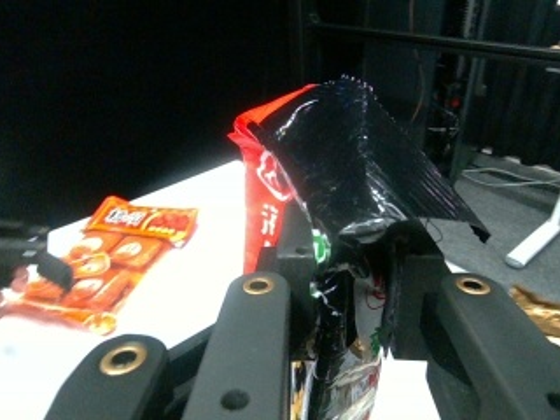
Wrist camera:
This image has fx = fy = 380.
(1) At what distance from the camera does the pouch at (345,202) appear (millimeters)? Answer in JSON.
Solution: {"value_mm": 84}
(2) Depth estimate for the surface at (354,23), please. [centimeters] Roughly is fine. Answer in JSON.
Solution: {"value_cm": 138}
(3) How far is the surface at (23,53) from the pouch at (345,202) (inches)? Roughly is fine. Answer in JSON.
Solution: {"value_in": 46}
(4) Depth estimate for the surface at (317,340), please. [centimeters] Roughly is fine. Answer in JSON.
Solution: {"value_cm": 8}
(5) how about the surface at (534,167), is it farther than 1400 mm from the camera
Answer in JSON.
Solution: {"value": true}
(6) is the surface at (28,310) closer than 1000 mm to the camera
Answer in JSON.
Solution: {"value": true}
